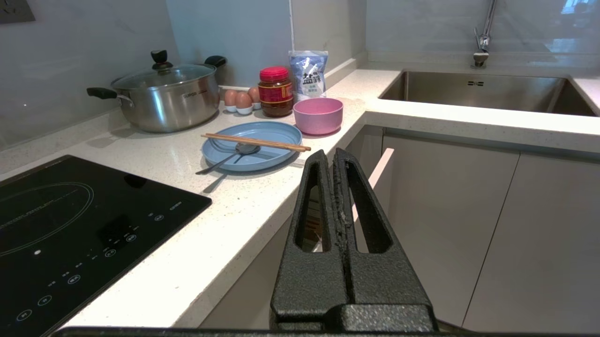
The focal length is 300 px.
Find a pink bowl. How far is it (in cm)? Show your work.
Pixel: (324, 122)
Edge pixels: (294, 116), (342, 116)
Size in pixels = 342 - 294 = 48 px
True size ≈ 10.7 cm
Depth = focal length * true size / size in pixels = 300 * 10.7 / 48 = 66.9 cm
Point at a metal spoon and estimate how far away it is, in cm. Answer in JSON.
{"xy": [244, 149], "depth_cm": 61.5}
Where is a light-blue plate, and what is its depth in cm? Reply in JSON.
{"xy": [273, 131], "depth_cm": 70.1}
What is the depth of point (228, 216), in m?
0.45
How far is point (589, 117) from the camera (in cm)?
65.9
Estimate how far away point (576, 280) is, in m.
0.79
